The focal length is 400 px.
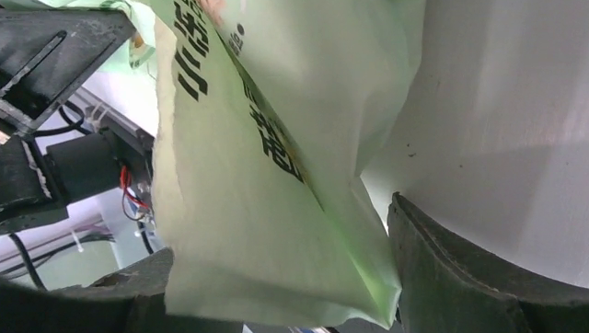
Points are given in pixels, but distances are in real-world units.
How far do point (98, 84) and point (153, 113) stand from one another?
15.4 centimetres

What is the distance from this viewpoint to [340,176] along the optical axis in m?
0.101

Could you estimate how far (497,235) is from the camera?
12.0 cm

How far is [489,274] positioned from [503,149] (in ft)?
0.158

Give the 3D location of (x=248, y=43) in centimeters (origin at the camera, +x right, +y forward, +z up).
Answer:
(-1.1, 9.2, 2.8)

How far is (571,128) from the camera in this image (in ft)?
0.303

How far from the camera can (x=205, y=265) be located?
2.69 inches

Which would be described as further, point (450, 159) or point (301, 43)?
point (450, 159)

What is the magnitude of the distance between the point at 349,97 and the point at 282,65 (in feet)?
0.057

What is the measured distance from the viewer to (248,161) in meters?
0.085

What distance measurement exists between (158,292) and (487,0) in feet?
0.332

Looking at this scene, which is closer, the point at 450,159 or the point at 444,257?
the point at 444,257

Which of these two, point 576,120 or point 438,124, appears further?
point 438,124

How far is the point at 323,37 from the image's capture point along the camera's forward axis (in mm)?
88

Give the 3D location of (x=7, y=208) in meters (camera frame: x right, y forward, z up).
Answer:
(-0.241, 0.354, -0.035)

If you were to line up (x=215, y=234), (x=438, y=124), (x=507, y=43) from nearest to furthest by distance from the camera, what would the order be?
(x=215, y=234)
(x=507, y=43)
(x=438, y=124)

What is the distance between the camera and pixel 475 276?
74 mm

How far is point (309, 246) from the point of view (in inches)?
3.57

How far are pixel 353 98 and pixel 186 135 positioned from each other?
0.040 meters

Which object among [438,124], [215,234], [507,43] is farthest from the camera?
[438,124]

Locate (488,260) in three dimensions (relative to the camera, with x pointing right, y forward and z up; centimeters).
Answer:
(4.2, 8.3, -2.1)

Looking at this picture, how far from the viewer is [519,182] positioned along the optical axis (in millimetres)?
108

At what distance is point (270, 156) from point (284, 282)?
0.028 m
